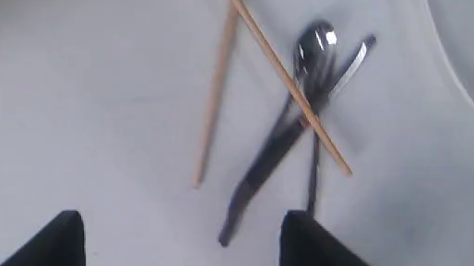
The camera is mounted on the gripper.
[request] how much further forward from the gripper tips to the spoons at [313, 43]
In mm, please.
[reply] 272
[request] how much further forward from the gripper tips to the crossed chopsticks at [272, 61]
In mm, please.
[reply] 255
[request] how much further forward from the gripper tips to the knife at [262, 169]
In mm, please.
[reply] 215
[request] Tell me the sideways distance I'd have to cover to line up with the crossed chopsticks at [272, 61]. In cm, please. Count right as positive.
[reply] 7.4
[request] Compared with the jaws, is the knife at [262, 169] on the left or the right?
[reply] right
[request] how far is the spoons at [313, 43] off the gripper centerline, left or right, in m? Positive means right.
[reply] 0.110
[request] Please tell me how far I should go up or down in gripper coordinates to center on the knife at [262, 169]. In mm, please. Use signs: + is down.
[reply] 86
